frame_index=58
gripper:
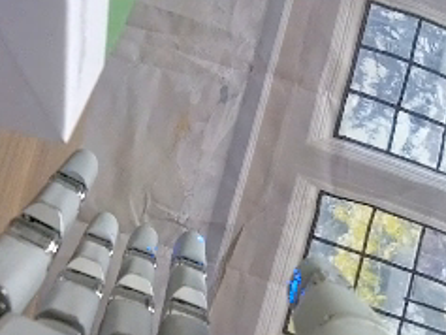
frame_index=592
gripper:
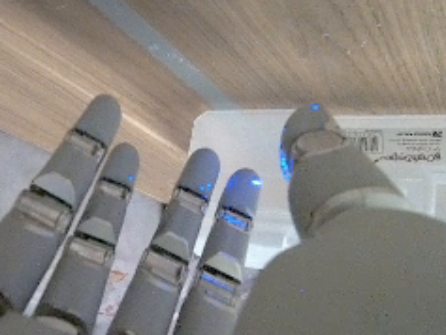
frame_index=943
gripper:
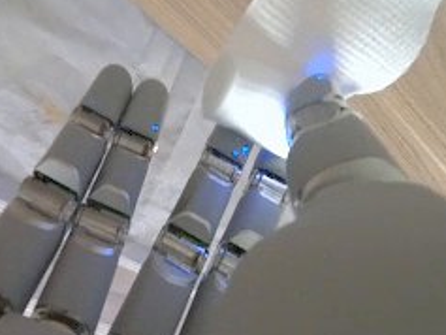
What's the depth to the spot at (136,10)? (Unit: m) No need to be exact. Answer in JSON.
{"value_m": 0.41}
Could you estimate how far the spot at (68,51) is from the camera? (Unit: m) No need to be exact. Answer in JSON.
{"value_m": 0.36}
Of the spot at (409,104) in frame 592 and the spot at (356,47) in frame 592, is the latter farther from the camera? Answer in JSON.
{"value": false}
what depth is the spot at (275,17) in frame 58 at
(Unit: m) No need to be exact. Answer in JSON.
{"value_m": 0.57}
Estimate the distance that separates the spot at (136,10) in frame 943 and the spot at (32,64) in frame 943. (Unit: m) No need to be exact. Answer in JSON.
{"value_m": 0.11}
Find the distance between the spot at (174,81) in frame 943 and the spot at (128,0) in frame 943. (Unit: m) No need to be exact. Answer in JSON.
{"value_m": 0.08}
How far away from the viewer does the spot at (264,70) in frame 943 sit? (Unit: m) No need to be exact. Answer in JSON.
{"value_m": 0.13}
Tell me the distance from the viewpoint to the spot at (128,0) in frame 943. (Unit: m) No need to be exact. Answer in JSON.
{"value_m": 0.40}
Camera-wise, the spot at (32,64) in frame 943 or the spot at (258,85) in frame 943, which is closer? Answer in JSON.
{"value": "spot at (258,85) in frame 943"}
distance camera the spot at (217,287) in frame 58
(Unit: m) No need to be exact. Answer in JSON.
{"value_m": 0.48}
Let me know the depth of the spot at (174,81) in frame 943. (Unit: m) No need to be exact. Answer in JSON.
{"value_m": 0.44}
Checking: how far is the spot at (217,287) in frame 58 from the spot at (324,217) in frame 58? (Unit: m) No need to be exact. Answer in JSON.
{"value_m": 0.15}
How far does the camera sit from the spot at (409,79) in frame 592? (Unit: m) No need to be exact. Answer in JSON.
{"value_m": 0.31}
